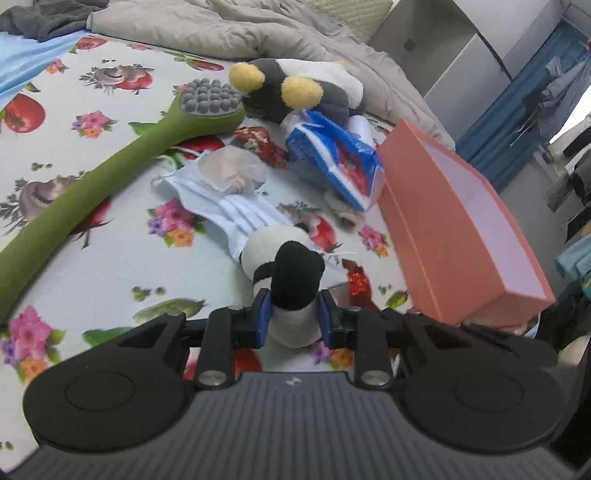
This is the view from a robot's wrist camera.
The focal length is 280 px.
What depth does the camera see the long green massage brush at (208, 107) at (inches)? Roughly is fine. 12 inches
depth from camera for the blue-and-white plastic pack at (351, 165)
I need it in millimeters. 344 millimeters
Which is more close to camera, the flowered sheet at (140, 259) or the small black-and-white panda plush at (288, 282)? the small black-and-white panda plush
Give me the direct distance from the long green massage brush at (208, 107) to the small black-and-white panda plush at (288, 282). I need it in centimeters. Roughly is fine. 26 centimeters
